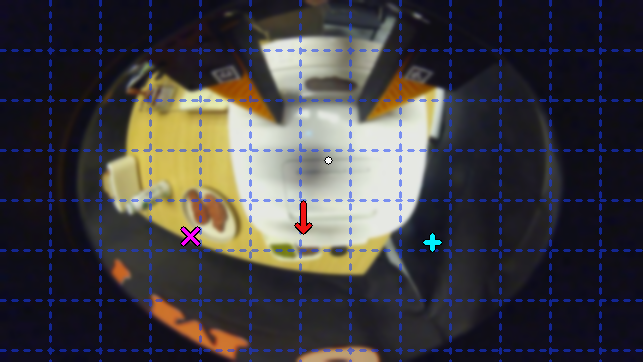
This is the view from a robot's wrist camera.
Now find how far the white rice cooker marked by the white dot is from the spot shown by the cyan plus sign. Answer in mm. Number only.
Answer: 784
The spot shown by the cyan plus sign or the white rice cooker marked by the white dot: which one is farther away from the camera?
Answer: spot shown by the cyan plus sign
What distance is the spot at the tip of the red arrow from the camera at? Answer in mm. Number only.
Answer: 183
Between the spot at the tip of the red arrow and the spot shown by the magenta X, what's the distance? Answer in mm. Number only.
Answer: 581
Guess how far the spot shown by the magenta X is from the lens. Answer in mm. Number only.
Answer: 433
